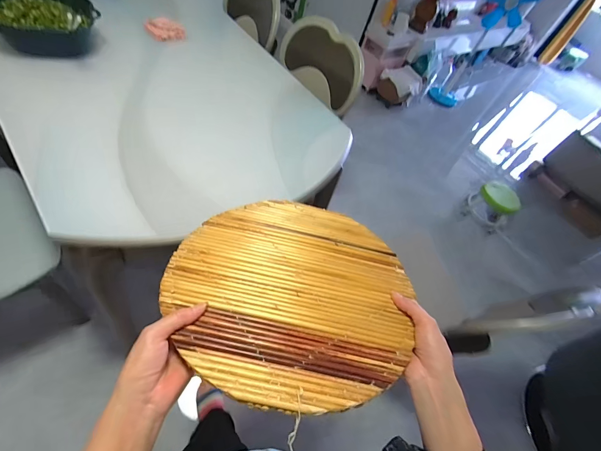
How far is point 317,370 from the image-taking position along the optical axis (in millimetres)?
317

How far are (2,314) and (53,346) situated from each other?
206 millimetres

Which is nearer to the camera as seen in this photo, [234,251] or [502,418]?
[234,251]

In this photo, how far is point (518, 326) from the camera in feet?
2.25

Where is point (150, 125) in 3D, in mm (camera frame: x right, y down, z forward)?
(-396, -263, 810)

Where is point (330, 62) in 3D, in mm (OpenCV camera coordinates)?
(131, -702, 1329)

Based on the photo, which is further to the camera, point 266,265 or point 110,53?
point 110,53

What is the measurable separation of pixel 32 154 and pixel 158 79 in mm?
424

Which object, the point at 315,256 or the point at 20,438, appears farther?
the point at 20,438

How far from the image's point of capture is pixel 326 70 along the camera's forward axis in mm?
1367

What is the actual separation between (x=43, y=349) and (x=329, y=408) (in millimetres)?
1267

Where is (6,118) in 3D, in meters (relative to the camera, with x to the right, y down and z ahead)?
(-0.671, -0.245, 0.701)

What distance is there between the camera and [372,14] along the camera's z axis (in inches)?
92.87

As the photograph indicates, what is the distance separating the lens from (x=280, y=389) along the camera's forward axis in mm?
296

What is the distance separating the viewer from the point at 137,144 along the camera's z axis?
760 mm

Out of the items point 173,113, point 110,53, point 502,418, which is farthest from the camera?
point 502,418

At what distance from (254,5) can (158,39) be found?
549 millimetres

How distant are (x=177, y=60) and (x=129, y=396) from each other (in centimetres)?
103.3

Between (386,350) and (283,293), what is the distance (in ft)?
0.45

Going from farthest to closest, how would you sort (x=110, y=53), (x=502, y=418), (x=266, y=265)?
(x=502, y=418) → (x=110, y=53) → (x=266, y=265)

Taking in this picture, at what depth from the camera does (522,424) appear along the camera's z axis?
4.530ft

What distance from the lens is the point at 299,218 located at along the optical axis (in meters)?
0.50

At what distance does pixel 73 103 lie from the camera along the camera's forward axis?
31.41 inches
